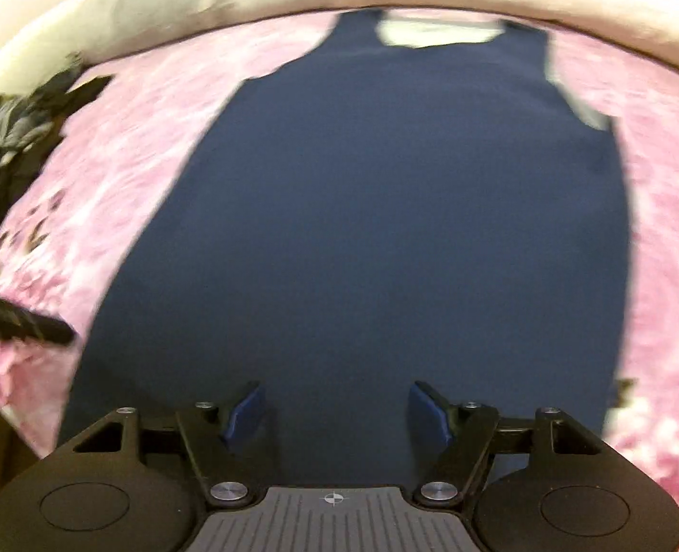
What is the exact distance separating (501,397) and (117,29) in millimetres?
979

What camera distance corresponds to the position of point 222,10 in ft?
1.73

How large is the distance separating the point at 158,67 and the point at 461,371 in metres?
0.70

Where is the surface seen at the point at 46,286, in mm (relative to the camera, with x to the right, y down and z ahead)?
(-337, 6, 311)

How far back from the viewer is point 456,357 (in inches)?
8.23

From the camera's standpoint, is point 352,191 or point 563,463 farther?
point 352,191

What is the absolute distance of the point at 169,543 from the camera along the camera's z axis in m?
0.04

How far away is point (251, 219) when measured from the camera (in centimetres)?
28.4

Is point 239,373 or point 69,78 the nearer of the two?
point 239,373

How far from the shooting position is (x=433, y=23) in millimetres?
424

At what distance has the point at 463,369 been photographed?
205 millimetres

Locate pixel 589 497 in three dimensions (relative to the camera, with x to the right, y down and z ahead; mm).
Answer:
(48, 40, 45)

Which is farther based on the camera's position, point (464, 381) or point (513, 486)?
point (464, 381)

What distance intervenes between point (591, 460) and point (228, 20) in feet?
2.53

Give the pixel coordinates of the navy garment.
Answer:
(373,220)

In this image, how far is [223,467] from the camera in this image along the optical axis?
6.1 centimetres

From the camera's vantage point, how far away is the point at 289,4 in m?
0.50

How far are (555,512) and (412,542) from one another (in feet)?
0.09
